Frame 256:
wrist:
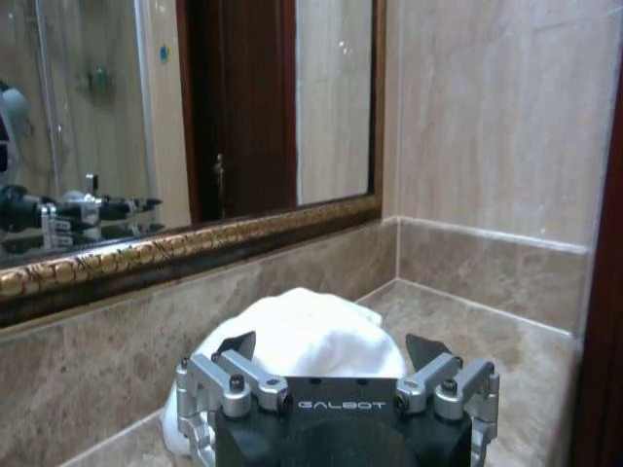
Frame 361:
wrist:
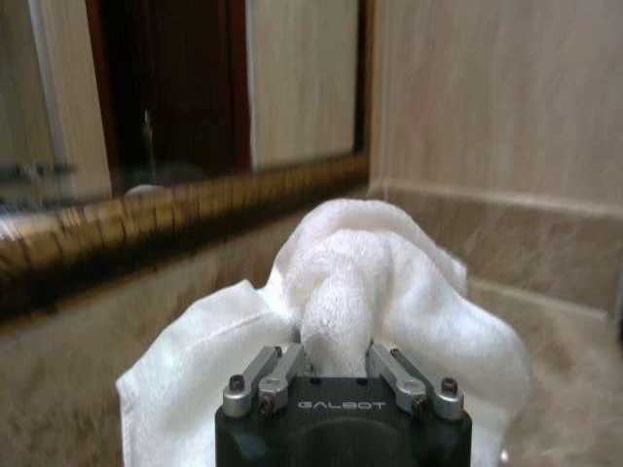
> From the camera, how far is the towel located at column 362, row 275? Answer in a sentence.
Along the camera's viewing axis, the towel located at column 362, row 275 is 20.7 cm out.
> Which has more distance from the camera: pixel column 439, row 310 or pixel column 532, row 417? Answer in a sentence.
In terms of distance to the camera, between pixel column 532, row 417 and pixel column 439, row 310 the larger belongs to pixel column 532, row 417.
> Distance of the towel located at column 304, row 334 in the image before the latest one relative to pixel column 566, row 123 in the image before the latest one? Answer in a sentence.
The Euclidean distance from pixel column 566, row 123 in the image before the latest one to the towel located at column 304, row 334 in the image before the latest one measures 55.6 cm.
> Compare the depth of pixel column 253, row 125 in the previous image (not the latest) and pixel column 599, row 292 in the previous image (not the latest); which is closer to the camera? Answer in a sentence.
Looking at pixel column 253, row 125 in the previous image (not the latest) and pixel column 599, row 292 in the previous image (not the latest), what sits nearer the lens is pixel column 599, row 292 in the previous image (not the latest).
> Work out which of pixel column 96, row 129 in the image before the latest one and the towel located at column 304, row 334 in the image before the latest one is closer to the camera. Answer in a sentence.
In the depth comparison of pixel column 96, row 129 in the image before the latest one and the towel located at column 304, row 334 in the image before the latest one, the closer one is the towel located at column 304, row 334 in the image before the latest one.
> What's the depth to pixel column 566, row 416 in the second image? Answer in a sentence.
In camera coordinates, pixel column 566, row 416 in the second image has a depth of 32.5 cm.
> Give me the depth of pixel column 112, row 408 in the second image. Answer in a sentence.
From where the picture was taken, pixel column 112, row 408 in the second image is about 24.4 cm away.
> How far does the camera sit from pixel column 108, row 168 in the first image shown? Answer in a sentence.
Seen from the camera, pixel column 108, row 168 in the first image shown lies at a depth of 221.0 cm.
